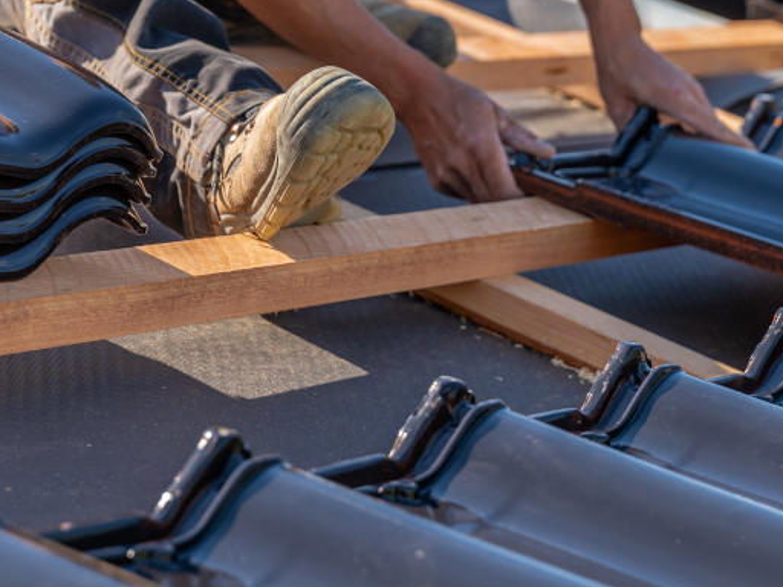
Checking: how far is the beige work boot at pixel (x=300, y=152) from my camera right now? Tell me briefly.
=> Around 2.98 m.
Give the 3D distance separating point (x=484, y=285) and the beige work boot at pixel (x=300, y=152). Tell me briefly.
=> roughly 0.42 m
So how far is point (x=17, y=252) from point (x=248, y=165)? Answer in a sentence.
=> My estimate is 0.32 m.
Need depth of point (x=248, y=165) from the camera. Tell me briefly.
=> About 3.04 m.
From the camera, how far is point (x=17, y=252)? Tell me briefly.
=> Maybe 2.88 m.
